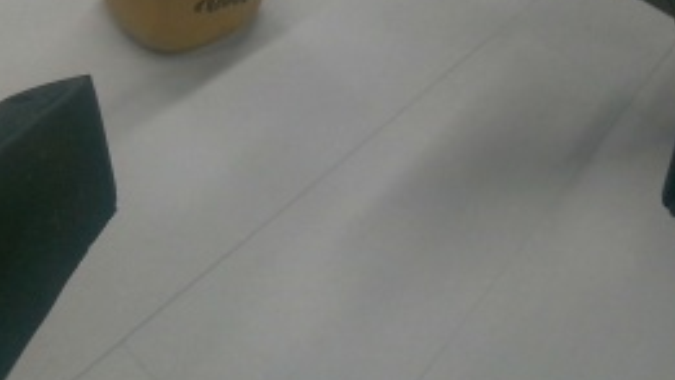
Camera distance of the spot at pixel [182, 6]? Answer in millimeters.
258 mm

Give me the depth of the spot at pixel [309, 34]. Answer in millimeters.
317 mm

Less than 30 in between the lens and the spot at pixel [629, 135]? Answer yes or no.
Yes

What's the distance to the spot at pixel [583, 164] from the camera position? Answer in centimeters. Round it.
31 cm

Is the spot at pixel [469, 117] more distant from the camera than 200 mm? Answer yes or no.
Yes

